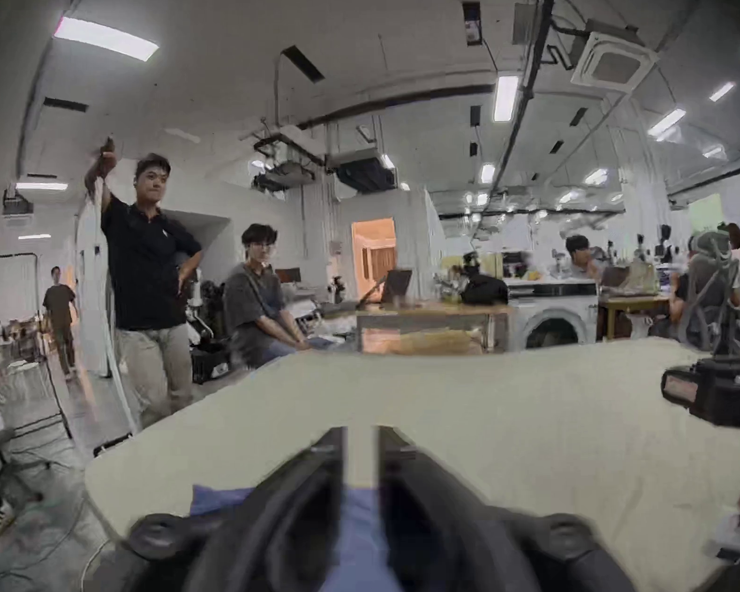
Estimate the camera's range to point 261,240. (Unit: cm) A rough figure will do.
approximately 153 cm
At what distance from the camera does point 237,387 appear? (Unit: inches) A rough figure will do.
approximately 32 in
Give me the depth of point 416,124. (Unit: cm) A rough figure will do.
approximately 646 cm
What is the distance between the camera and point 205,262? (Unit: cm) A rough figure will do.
approximately 473 cm
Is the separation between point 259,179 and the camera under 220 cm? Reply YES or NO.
NO
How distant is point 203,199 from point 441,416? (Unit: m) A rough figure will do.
approximately 5.03 m
